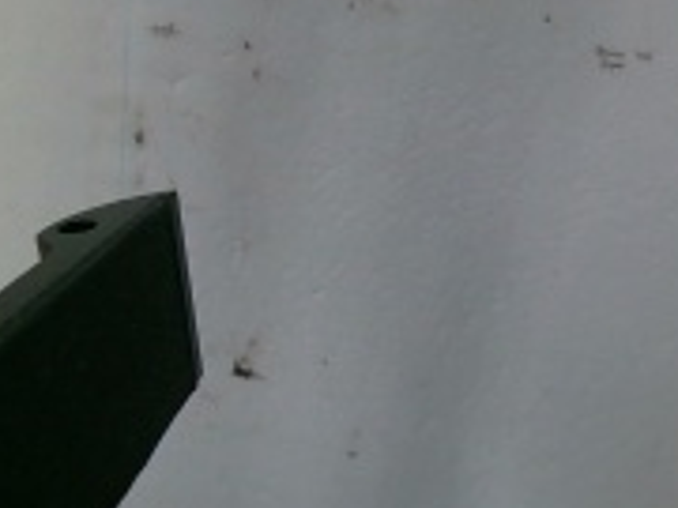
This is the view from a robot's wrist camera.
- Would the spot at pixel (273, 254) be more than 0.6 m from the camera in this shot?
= No
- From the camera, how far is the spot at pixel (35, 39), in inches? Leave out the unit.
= 9.8
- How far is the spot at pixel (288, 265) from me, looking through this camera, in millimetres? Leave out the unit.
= 253
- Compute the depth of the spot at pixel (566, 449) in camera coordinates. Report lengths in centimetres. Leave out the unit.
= 25.2
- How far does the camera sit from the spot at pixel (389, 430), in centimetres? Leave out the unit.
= 26.1
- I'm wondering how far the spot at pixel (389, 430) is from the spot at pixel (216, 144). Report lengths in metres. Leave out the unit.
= 0.102
